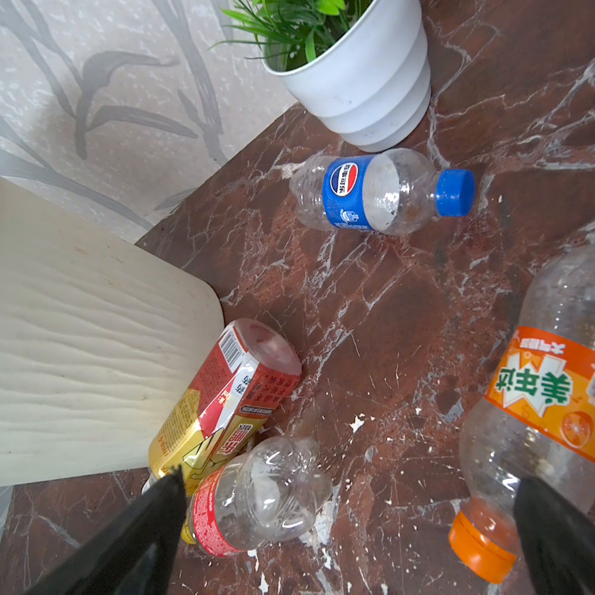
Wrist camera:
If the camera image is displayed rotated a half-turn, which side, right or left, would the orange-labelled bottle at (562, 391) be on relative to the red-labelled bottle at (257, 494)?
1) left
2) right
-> 1)
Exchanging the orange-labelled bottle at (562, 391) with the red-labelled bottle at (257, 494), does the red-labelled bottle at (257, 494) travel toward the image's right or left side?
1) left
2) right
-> 2)
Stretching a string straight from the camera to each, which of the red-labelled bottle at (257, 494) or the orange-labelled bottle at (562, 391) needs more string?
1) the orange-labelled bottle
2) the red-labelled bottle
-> 2)
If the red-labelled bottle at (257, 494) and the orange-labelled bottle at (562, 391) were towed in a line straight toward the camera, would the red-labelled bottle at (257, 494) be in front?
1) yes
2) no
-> 2)
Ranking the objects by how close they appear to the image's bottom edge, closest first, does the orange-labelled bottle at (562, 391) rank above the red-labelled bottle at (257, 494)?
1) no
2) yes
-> 1)
